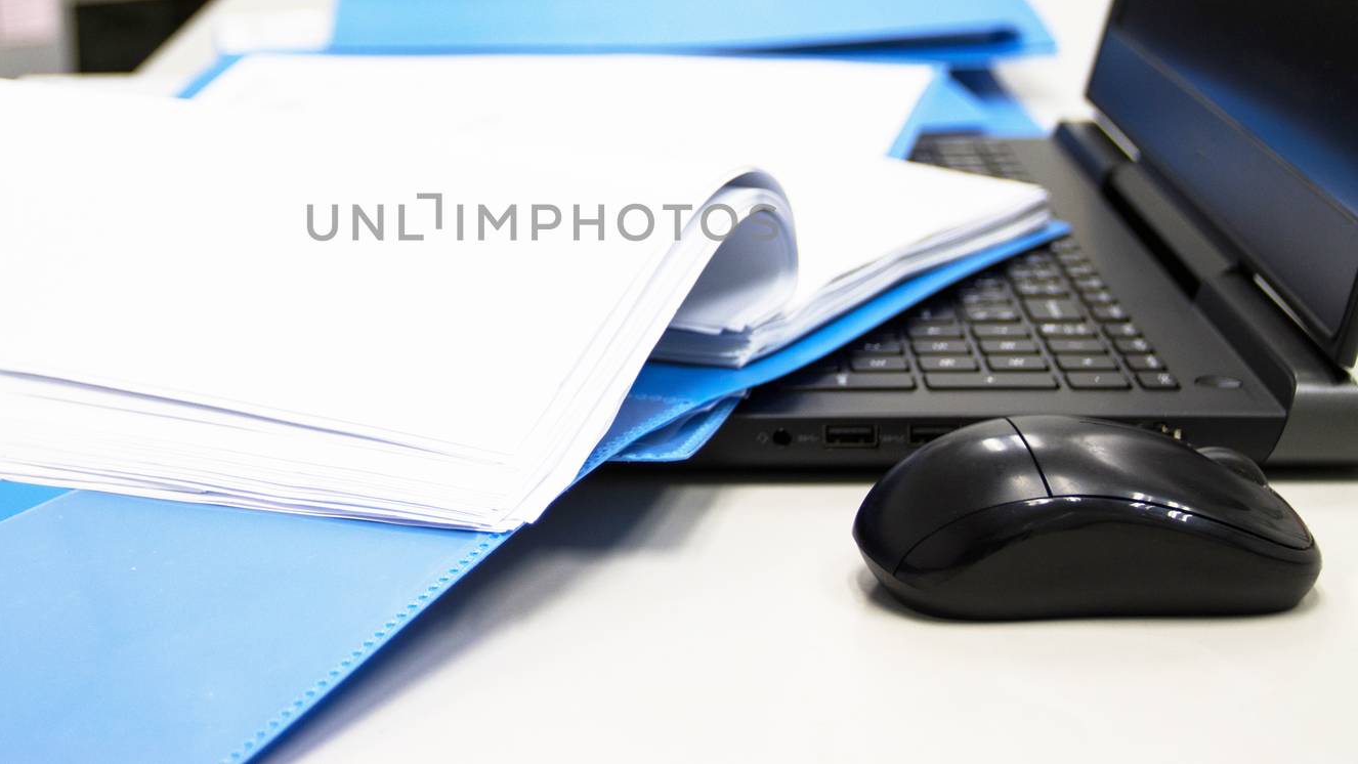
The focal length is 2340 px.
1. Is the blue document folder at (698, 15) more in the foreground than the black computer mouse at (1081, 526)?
no
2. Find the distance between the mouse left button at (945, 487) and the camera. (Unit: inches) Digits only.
19.9
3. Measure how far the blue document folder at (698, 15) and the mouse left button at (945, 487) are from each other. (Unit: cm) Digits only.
53.3
